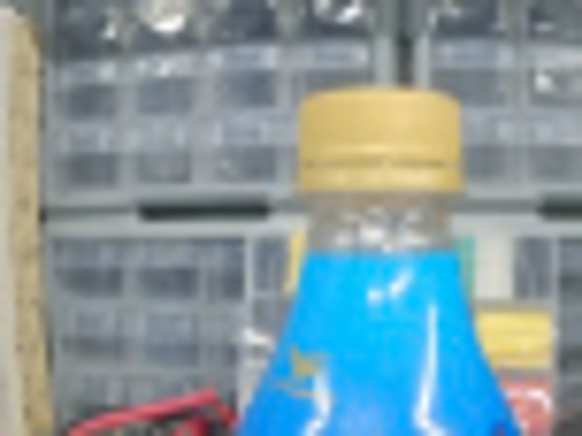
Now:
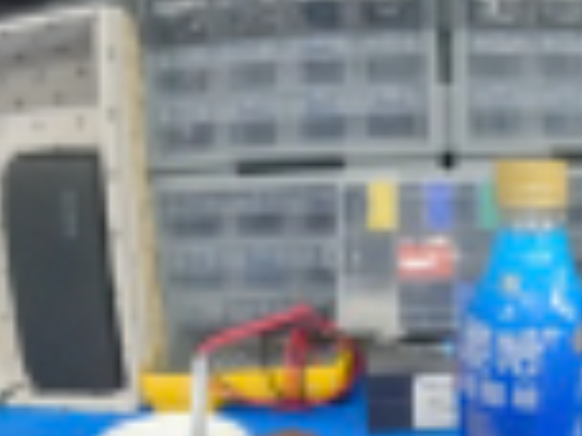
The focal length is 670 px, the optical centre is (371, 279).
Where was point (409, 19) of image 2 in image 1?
[360, 26]
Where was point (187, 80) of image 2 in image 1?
[93, 100]
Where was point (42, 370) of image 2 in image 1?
out of view
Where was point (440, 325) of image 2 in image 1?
hidden
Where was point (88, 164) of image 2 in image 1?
out of view
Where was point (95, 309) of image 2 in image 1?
out of view
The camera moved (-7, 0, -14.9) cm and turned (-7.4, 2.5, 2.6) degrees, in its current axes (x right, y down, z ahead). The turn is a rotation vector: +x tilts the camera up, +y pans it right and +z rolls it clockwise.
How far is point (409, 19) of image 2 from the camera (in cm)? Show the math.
Match in image 1: (360, 26)
Lens distortion: too large to triangulate
Depth ~ 56.6 cm
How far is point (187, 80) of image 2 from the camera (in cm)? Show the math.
Match in image 1: (93, 100)
Lens distortion: too large to triangulate
Depth ~ 58.4 cm
